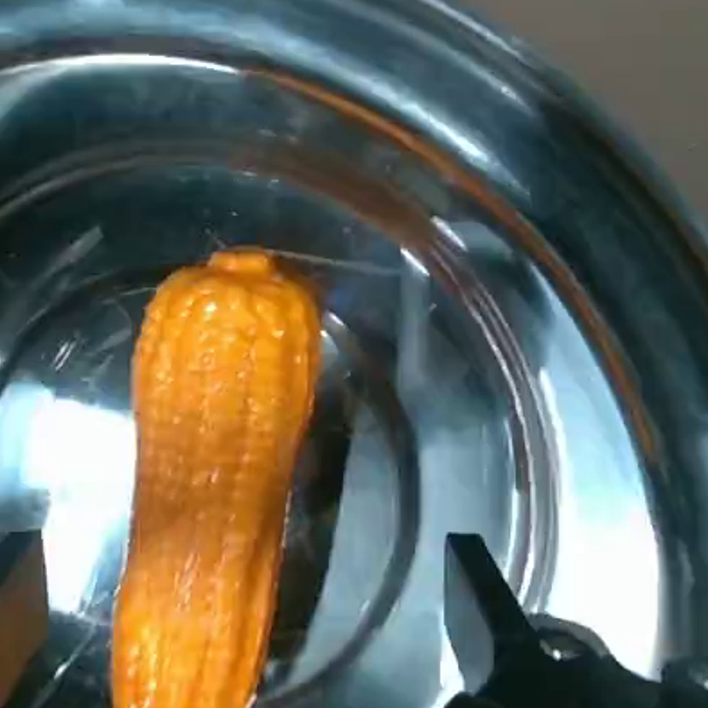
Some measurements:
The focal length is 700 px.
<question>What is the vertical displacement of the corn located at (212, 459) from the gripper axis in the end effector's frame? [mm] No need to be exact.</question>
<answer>Up by 12mm.</answer>
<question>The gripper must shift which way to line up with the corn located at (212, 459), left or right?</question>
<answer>Left.</answer>
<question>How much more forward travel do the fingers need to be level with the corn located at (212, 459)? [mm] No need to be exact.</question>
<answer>About 19mm.</answer>
